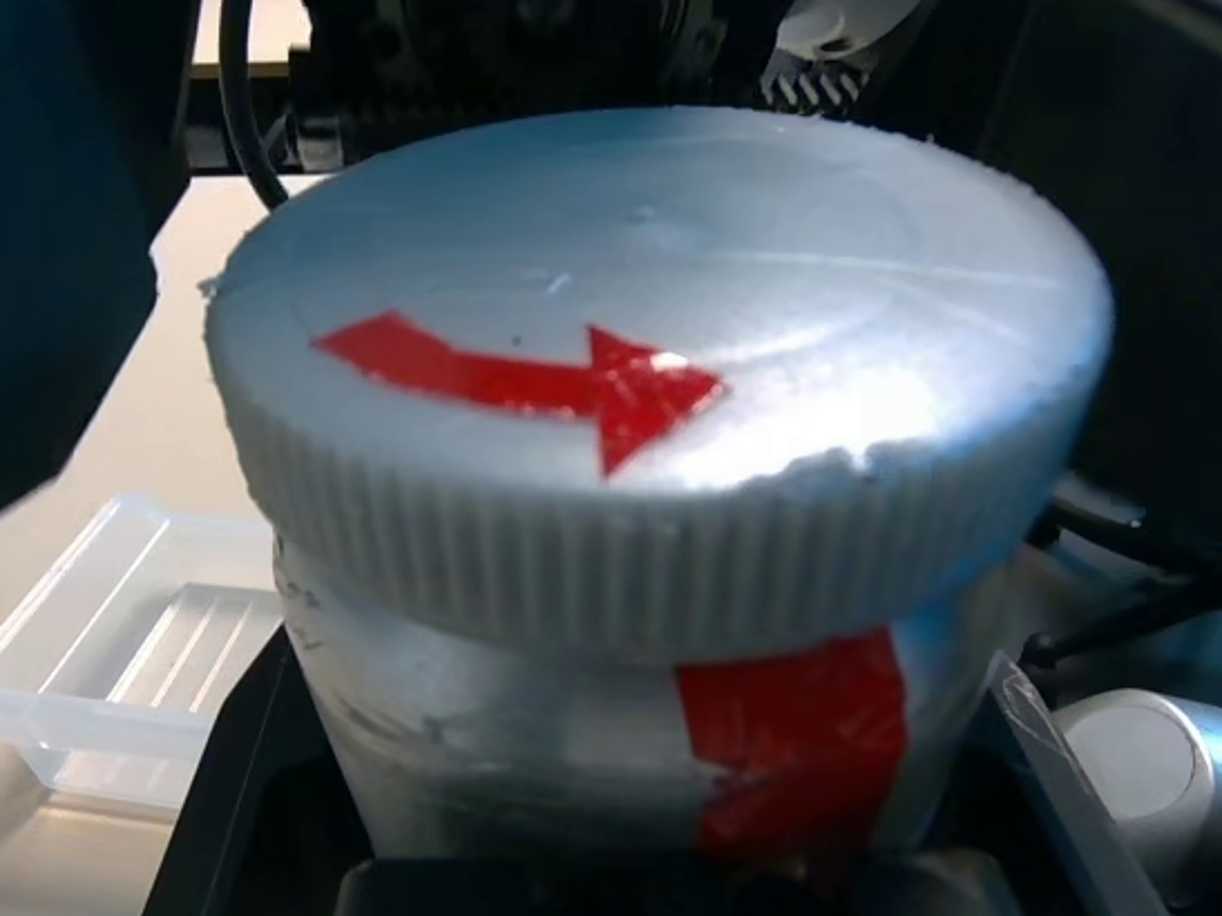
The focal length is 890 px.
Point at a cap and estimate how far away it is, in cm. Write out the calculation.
Pixel: (664, 385)
Edge pixels: (220, 386), (1091, 386)
Span in pixels = 1091 - 220 = 871 px
True span ≈ 5.7 cm
Distance from the camera = focal length × true span / span in pixels = 890 × 5.7 / 871 = 5.8 cm
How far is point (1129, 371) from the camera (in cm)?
7.9
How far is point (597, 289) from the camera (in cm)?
6.3
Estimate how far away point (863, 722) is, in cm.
6.1
